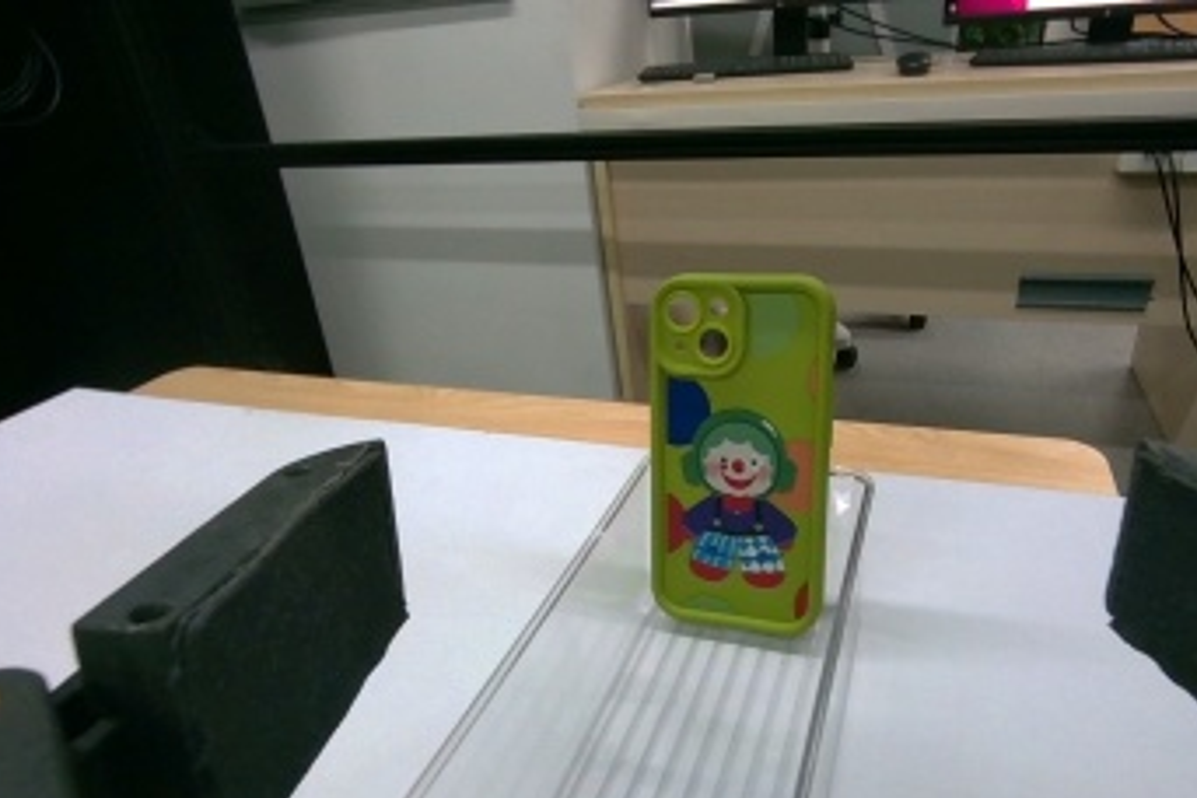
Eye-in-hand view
The lime-green soft plastic phone case is roughly 7.4cm across.
The actual length of the lime-green soft plastic phone case is close to 15.0cm.
